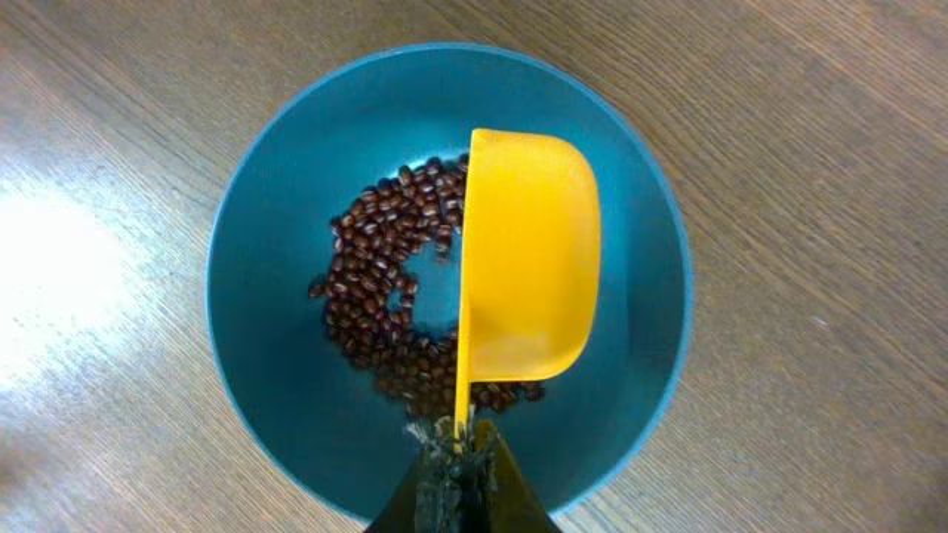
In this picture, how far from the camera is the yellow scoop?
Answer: About 10.4 centimetres
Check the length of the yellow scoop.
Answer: About 5.6 centimetres
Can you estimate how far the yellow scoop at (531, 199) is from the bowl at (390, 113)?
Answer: About 11.0 centimetres
